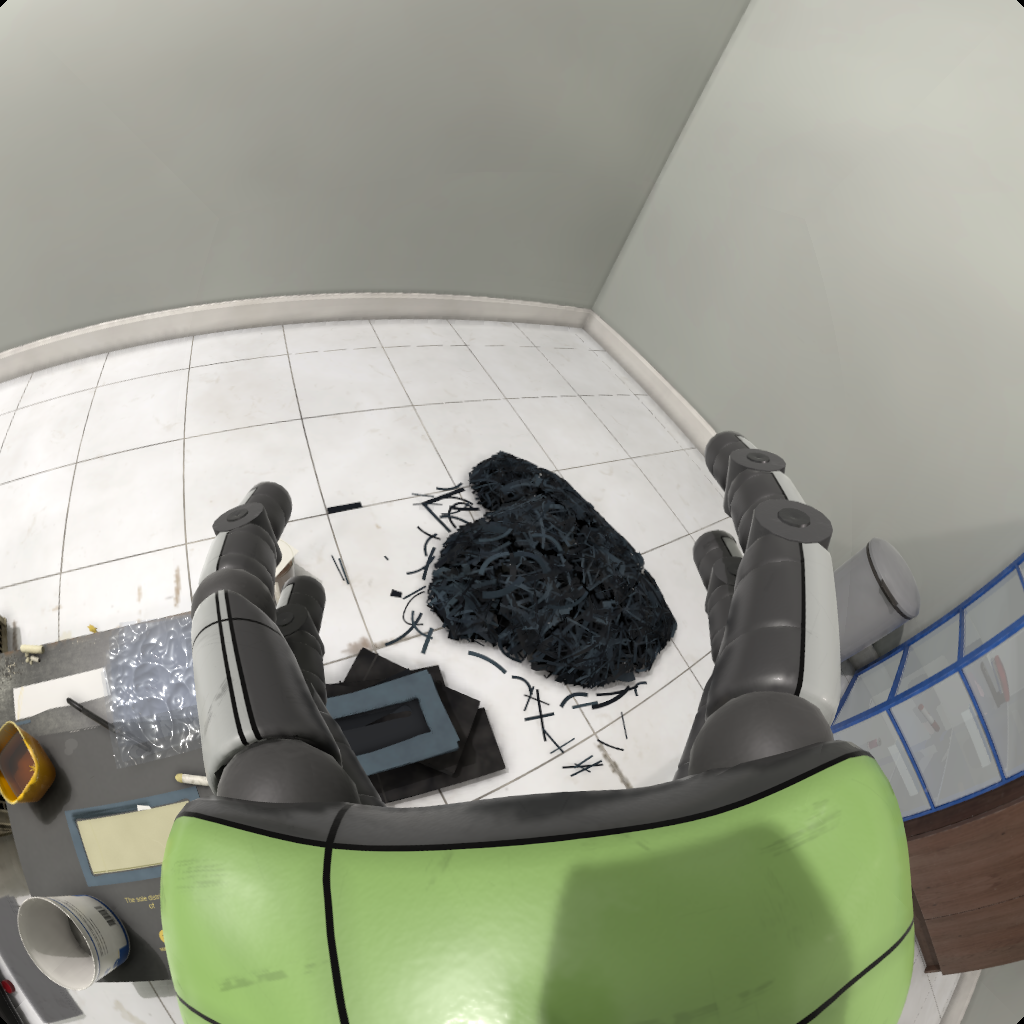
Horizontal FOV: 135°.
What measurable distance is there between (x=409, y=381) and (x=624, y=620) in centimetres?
85.8

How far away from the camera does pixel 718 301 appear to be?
4.227ft

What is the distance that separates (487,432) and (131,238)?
3.894 ft

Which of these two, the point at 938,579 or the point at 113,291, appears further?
the point at 938,579

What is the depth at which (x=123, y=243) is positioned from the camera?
66.3 centimetres

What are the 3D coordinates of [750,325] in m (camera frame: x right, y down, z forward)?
(0.804, -0.629, 1.215)

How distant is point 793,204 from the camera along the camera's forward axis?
36.76 inches

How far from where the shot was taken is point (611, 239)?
1.502m

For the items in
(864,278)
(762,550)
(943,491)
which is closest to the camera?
(762,550)

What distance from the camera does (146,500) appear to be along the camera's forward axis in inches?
26.43

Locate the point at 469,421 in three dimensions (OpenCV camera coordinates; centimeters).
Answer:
(-11.5, -24.4, 114.8)

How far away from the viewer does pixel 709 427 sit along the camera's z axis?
1445 millimetres

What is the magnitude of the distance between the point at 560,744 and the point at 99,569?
92.4 centimetres

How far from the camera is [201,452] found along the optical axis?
2.596 ft

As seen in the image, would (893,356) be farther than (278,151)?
Yes

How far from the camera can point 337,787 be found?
41 mm

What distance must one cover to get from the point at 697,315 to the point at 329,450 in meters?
1.320

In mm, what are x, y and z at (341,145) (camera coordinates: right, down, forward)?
(-461, -991, 810)

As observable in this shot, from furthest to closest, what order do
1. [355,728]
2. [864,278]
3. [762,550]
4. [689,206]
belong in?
[689,206]
[864,278]
[355,728]
[762,550]

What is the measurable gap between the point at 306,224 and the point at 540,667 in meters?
1.298

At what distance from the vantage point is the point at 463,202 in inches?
44.66

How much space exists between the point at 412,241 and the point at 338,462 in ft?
2.636
